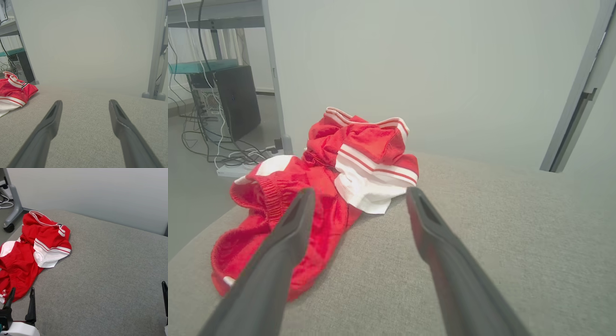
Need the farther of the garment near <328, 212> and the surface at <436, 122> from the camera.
The surface at <436, 122>

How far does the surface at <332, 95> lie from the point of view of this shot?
0.809 m

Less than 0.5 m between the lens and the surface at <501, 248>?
Yes

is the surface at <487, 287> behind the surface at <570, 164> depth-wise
No

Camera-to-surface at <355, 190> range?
0.279 m

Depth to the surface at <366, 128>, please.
0.340 m

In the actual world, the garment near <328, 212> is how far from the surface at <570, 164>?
0.819 m

